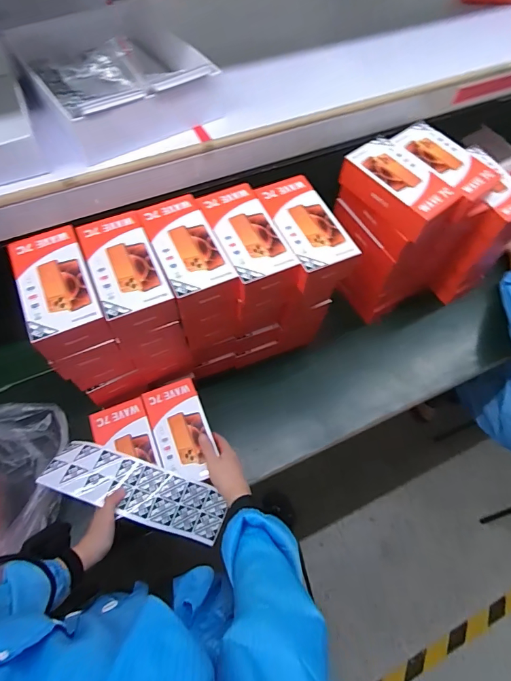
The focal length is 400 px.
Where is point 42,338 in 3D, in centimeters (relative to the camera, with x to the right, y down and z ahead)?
(-27.0, -0.3, 50.7)

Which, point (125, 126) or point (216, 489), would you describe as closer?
point (125, 126)

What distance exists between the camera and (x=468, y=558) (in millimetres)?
1385

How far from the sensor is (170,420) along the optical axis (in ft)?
2.253

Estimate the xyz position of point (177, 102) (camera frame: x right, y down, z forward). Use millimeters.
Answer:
(-110, -334, 564)

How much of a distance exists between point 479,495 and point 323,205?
142.1 cm

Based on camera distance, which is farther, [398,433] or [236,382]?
[398,433]

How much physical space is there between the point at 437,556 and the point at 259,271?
4.462 feet

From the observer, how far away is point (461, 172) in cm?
68.1

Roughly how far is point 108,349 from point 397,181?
533 millimetres

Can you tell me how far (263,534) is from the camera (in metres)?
0.514

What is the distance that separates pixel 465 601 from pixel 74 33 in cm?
178.4

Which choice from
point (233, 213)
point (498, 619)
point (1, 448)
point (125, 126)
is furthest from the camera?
point (498, 619)

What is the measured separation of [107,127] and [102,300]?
231 millimetres

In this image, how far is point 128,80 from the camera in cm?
56.1

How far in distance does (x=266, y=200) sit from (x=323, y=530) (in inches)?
46.19

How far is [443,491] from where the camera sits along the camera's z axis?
156.9 centimetres

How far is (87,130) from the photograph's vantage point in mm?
521

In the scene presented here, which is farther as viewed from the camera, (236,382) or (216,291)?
(236,382)

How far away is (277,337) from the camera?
0.826 m

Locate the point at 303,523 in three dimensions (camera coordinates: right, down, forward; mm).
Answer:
(166, 636, 1392)

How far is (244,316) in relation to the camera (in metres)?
0.674

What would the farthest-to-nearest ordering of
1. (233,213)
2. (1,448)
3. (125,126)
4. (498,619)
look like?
(498,619) → (1,448) → (233,213) → (125,126)
